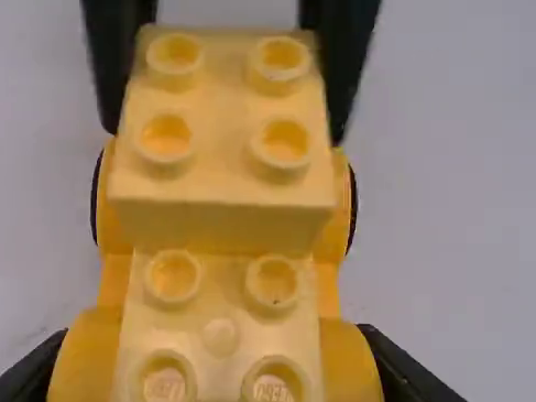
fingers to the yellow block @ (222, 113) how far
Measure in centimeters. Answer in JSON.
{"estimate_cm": 5}
